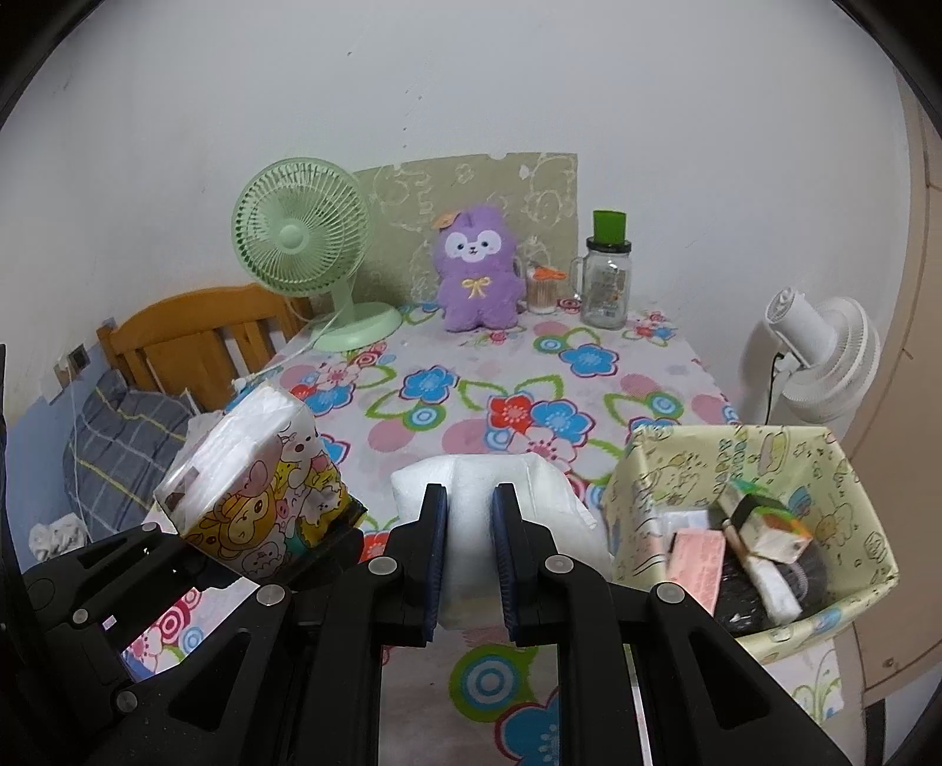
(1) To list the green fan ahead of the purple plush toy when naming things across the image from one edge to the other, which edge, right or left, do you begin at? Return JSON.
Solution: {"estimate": "left"}
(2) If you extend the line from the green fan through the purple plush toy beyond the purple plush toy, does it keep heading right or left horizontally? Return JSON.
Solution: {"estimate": "right"}
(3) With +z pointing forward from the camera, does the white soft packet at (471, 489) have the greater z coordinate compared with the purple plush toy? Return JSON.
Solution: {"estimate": "no"}
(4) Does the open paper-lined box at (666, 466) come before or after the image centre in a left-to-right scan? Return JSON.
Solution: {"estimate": "after"}
